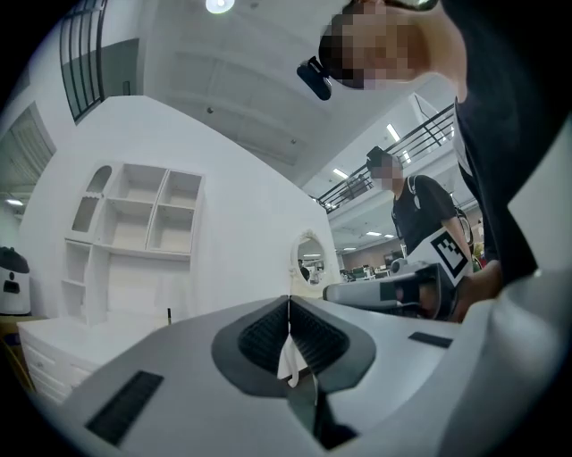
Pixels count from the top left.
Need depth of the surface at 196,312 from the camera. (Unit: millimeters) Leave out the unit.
736
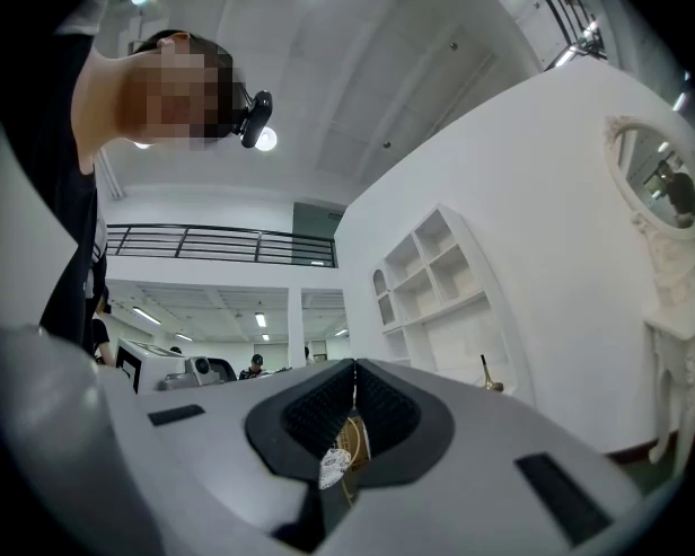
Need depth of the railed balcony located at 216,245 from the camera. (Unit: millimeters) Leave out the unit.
2619
